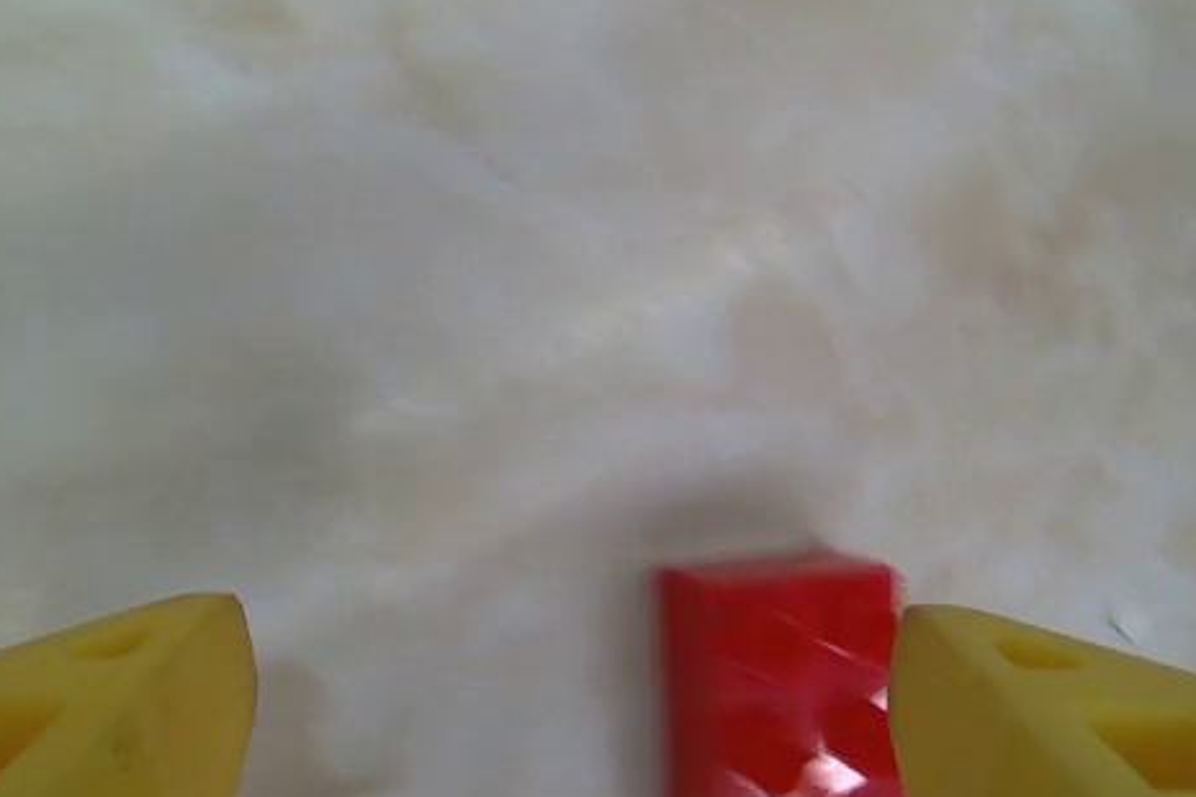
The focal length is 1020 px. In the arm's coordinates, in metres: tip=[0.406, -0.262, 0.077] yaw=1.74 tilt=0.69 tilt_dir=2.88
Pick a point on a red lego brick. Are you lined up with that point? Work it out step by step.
Red lego brick: at (783, 788)
Going straight down, the gripper lands at: (440, 576)
Gap right in the picture ≈ 0.047 m
Gap up in the picture ≈ -0.028 m
Picture right, in the arm's axes = (cos(yaw), sin(yaw)) = (cos(1.74), sin(1.74)) = (-0.168, 0.986)
Picture up, in the arm's axes = (-sin(yaw), cos(yaw)) = (-0.986, -0.168)
Move = gap right × picture right + gap up × picture up = 0.047 × (-0.168, 0.986) + (-0.028) × (-0.986, -0.168) = (0.020, 0.051) m
Target = tip + move = (0.406, -0.262) + (0.020, 0.051) = (0.426, -0.211) m
Distance to move = √(0.020² + 0.051²) = 0.055 m
Lined up (within 0.02 m)? 0.055 ≥ 0.02, so no
